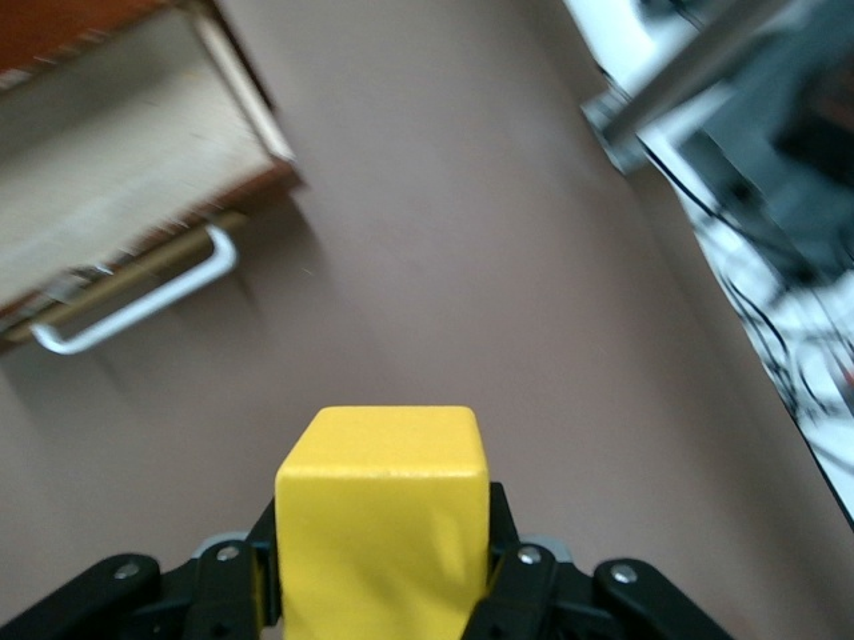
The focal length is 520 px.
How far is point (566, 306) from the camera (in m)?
0.588
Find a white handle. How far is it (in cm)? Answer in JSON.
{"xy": [220, 263], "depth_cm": 41.7}
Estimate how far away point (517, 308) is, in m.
0.584
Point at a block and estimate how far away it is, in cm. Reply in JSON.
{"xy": [383, 486], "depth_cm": 11.7}
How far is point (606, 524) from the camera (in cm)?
58.6
